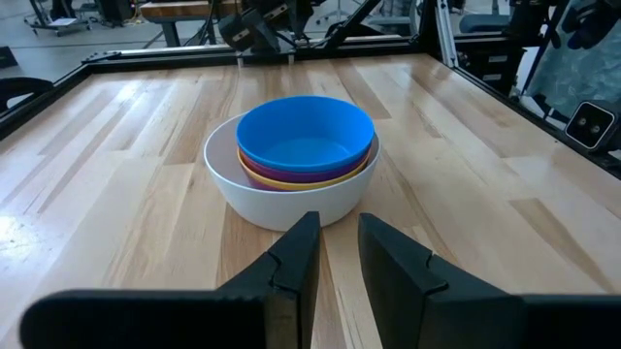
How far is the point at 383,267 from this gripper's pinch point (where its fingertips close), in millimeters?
32

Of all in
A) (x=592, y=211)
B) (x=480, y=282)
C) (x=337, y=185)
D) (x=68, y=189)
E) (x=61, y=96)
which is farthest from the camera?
(x=61, y=96)

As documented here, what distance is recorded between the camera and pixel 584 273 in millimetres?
244

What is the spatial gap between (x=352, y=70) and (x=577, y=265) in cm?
50.9

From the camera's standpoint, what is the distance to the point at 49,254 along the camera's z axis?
27.3cm

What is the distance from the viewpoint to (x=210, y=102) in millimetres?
532

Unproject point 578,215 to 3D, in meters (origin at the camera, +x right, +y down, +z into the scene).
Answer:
(0.252, 0.036, 0.294)

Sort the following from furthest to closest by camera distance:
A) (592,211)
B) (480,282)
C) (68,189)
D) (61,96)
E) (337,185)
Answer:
(61,96) → (68,189) → (592,211) → (337,185) → (480,282)

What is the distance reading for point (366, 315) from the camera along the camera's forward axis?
8.73 inches

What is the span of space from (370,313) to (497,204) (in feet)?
0.597

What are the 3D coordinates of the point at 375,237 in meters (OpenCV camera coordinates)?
(0.017, 0.016, 0.084)

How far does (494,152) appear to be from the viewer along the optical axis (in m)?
0.384

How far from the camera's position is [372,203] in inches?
12.49

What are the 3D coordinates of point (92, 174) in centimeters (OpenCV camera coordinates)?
(-26.2, -0.3, 37.1)

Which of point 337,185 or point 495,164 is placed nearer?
point 337,185

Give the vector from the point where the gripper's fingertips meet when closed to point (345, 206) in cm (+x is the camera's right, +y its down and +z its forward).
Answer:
(1.9, 0.7, 16.8)

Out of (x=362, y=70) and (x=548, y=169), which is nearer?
(x=548, y=169)

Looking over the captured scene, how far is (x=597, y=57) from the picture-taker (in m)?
1.719

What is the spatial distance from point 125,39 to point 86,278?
467.4 centimetres

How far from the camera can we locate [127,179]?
14.15 inches

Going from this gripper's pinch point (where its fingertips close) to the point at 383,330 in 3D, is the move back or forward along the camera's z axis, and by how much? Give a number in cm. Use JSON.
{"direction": "back", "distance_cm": 2.8}

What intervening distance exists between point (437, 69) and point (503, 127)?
255 millimetres

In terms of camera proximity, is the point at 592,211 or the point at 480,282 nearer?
the point at 480,282

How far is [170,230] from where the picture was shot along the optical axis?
294 mm

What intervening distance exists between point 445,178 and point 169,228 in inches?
11.41

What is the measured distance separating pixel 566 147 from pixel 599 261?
189 millimetres

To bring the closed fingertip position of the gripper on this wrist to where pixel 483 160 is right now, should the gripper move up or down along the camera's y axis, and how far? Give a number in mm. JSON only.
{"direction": "up", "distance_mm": 39}
